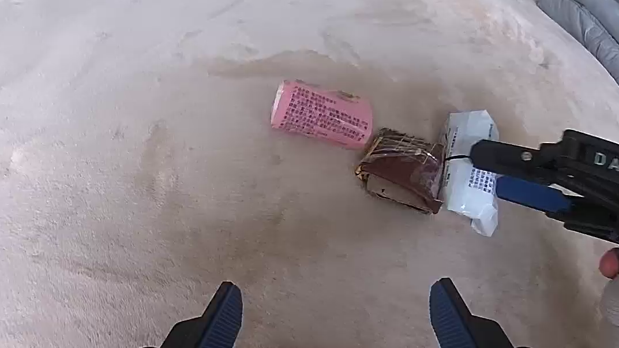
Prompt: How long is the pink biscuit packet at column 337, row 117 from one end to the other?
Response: Approximately 2.5 in

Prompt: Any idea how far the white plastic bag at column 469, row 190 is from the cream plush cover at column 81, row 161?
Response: Approximately 9.5 in

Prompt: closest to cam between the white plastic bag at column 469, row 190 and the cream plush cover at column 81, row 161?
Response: The cream plush cover

